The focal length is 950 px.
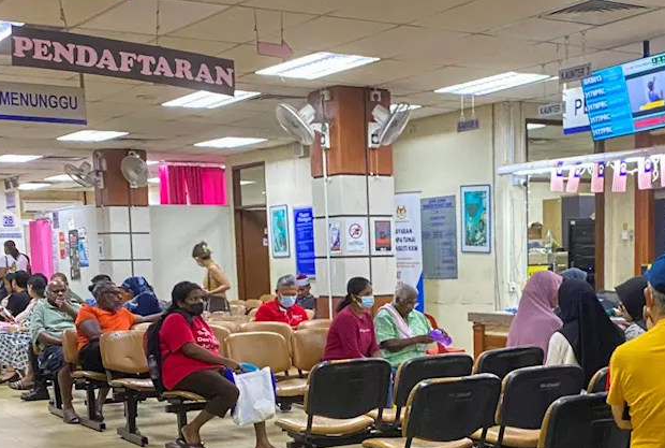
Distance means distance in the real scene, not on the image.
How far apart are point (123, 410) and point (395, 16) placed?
4.82 metres

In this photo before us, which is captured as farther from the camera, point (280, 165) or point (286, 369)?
point (280, 165)

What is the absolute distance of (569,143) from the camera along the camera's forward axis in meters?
15.2

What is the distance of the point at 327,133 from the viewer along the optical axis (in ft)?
34.9

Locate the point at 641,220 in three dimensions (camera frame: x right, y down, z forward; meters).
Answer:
(3.72, -0.05, 11.22)

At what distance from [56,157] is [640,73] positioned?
38.6ft

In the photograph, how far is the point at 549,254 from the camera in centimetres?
1225

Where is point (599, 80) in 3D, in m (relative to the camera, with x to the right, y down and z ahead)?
(2.23, -1.20, 7.93)

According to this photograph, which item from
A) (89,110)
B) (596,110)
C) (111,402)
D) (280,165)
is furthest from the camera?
(280,165)

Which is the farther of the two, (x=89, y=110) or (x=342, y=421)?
(x=89, y=110)

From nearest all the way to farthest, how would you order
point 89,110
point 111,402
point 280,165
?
1. point 111,402
2. point 89,110
3. point 280,165

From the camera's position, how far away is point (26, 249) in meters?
21.5

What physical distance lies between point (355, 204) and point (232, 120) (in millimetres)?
2873

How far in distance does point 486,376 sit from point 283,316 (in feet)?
17.1

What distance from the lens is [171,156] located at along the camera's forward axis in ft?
55.1

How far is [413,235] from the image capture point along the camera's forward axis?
13254mm

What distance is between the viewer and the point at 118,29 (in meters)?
7.83

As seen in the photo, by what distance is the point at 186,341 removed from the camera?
281 inches

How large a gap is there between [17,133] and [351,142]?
5.36 metres

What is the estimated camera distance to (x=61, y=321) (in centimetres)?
1025

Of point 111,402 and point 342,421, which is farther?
point 111,402

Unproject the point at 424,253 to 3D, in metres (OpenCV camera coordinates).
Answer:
(1.29, 0.41, 13.30)

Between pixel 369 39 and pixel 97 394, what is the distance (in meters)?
4.58
